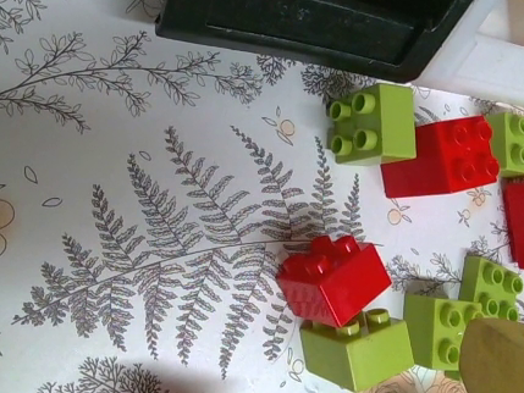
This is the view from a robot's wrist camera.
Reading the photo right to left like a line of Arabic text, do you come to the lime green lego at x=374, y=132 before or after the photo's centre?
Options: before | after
before
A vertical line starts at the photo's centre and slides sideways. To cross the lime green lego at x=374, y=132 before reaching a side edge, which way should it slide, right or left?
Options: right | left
right
